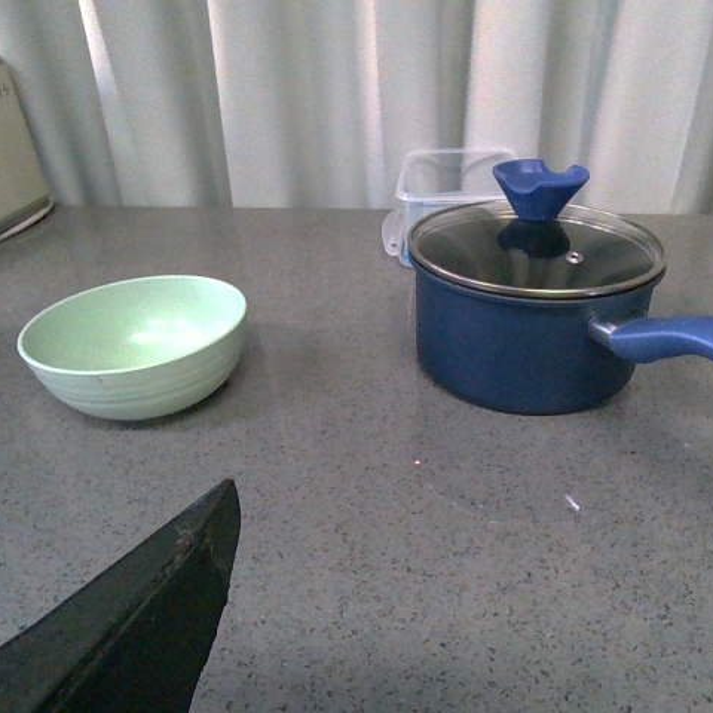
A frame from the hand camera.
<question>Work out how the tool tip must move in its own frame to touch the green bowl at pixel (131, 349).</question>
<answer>left 22.3 cm, then down 13.7 cm, then forward 30.1 cm</answer>
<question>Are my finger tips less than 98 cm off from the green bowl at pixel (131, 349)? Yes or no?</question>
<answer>yes</answer>
